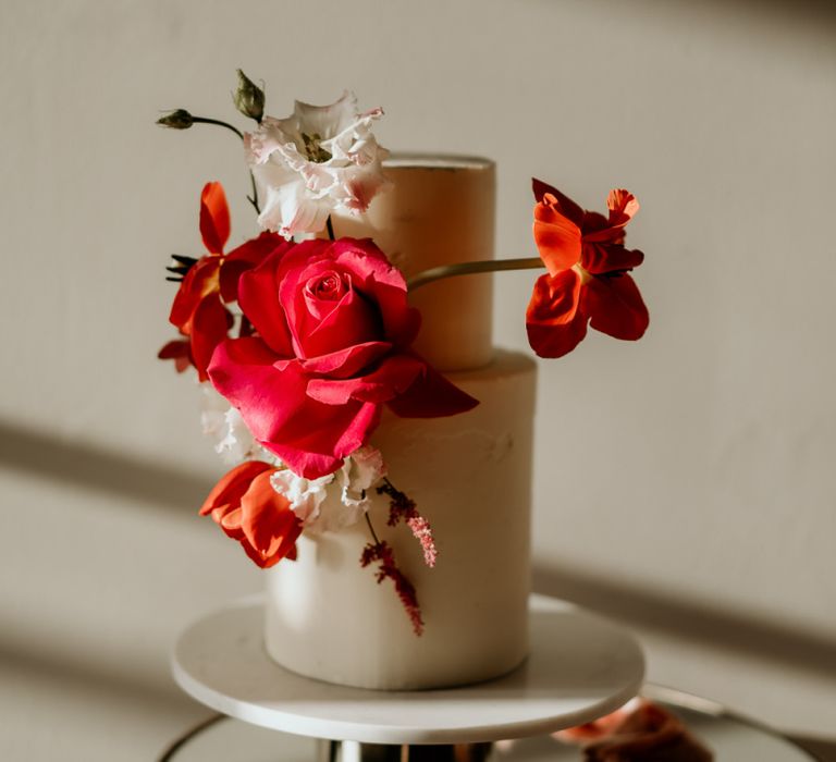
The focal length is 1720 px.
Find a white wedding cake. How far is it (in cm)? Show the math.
Pixel: (430, 474)
Opposite edges: (400, 687), (469, 160)
Span in the image = √((469 − 400)² + (687 − 160)²) = 531 px
Actual span ≈ 29.9 cm
Distance = focal length × actual span / span in the image = 1720 × 29.9 / 531 = 96.9 cm
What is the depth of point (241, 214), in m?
1.246
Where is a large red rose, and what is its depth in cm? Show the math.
Pixel: (327, 354)
Opposite edges: (320, 241), (335, 469)
Span in the image = √((335 − 320)² + (469 − 241)²) = 228 px
Actual span ≈ 11.8 cm
Distance = focal length × actual span / span in the image = 1720 × 11.8 / 228 = 89.0 cm
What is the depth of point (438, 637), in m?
0.971
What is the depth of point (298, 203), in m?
0.900
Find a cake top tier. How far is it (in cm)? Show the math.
Pixel: (432, 238)
Opposite edges: (419, 154), (465, 367)
Span in the image = √((465 − 419)² + (367 − 154)²) = 218 px
Actual span ≈ 12.3 cm
Distance = focal length × actual span / span in the image = 1720 × 12.3 / 218 = 97.0 cm
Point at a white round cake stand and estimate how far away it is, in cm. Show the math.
Pixel: (463, 714)
Opposite edges: (179, 681), (639, 685)
Span in the image = √((639 − 179)² + (685 − 681)²) = 460 px
Actual span ≈ 25.8 cm
Distance = focal length × actual span / span in the image = 1720 × 25.8 / 460 = 96.5 cm
